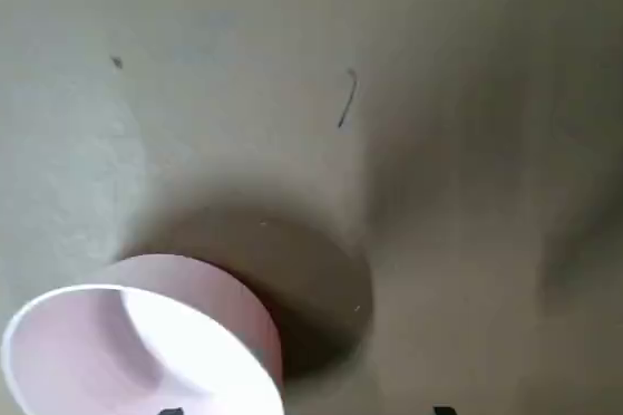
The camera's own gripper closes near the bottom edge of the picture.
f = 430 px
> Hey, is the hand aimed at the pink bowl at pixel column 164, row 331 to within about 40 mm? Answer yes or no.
No.
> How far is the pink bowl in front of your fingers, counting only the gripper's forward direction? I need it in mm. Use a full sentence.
Projected onto the approach axis, the distance from the fingertips to the pink bowl comes to 71 mm.
